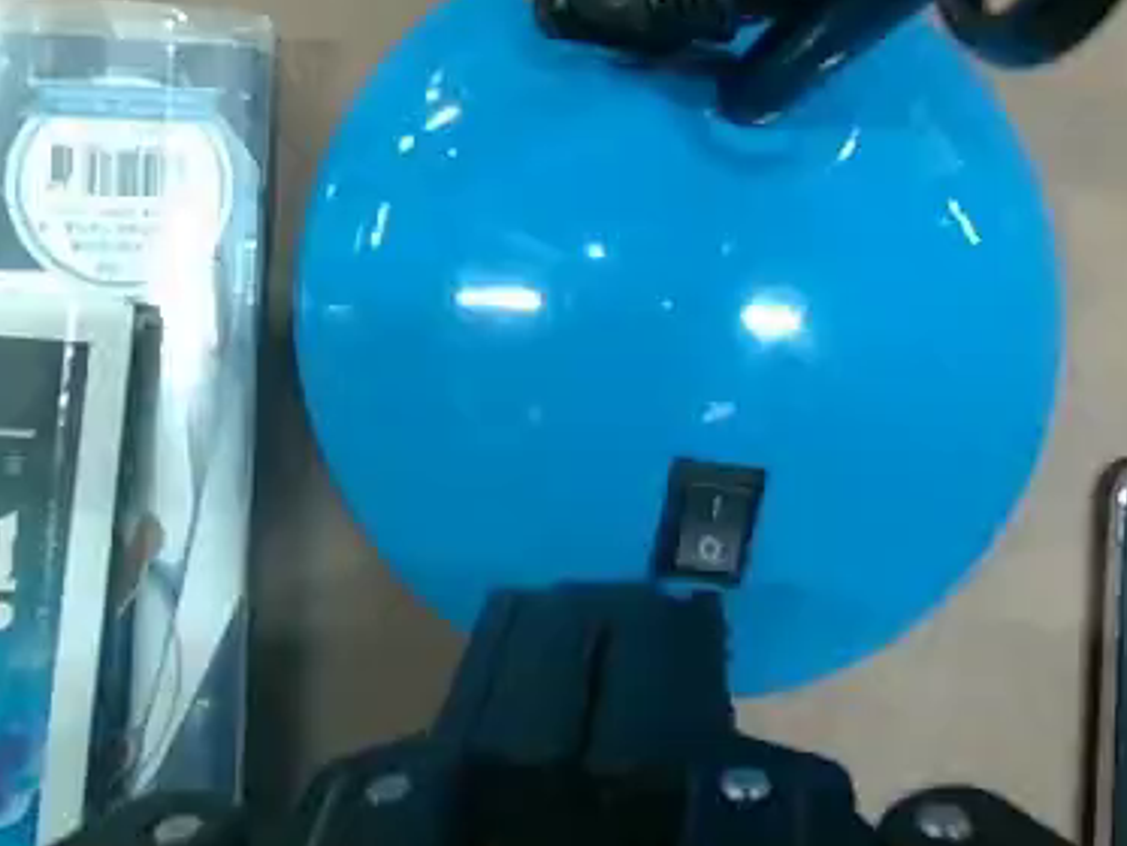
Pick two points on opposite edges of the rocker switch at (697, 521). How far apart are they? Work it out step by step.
True size ≈ 1.4 cm
Endpoints: (663, 515), (753, 531)
Size in the image = √((753 − 663)² + (531 − 515)²) = 91 px
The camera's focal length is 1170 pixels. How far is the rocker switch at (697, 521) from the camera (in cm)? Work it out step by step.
Depth = focal length × true size / size in the image = 1170 × 1.4 / 91 = 18.0 cm
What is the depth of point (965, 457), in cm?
21.3
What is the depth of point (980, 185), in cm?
21.7
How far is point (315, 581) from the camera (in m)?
0.200
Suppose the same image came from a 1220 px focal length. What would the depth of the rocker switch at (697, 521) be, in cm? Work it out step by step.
Depth = focal length × true size / size in the image = 1220 × 1.4 / 91 = 18.8 cm
